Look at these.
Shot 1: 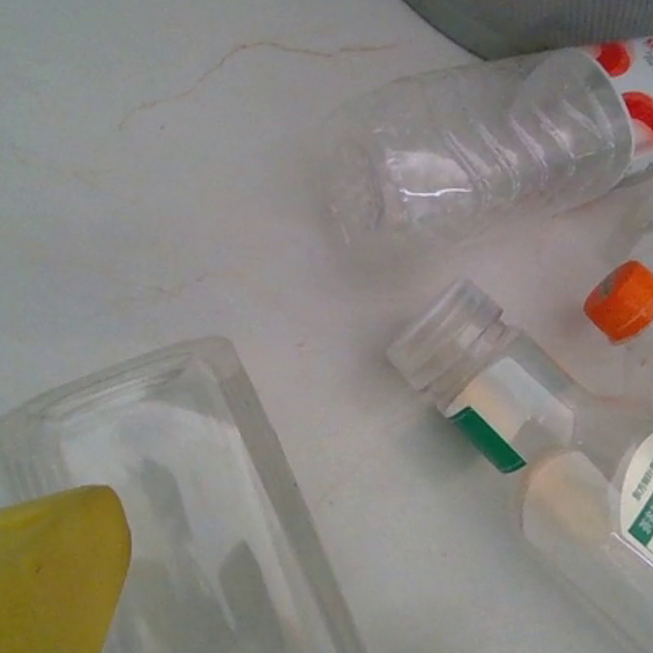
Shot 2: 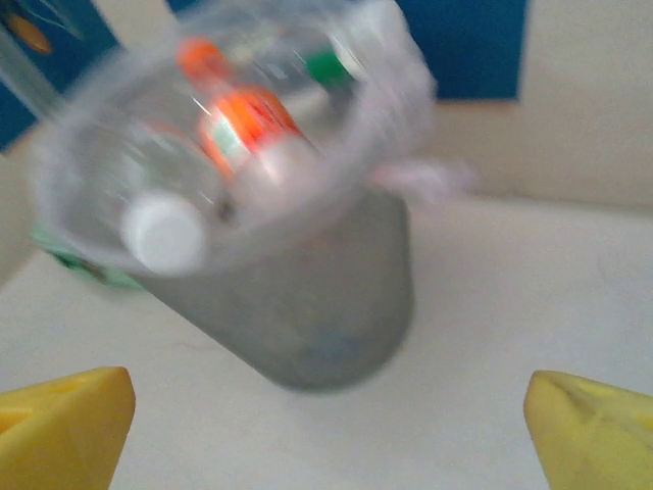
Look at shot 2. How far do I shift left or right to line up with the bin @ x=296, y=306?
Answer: For the bin @ x=296, y=306: 2.2 centimeters left.
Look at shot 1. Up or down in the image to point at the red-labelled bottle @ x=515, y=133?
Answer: Looks like up.
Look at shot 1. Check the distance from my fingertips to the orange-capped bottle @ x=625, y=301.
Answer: Approximately 16.7 centimeters.
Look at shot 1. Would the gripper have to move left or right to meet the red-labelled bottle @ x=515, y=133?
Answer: Right, as far as I can tell.
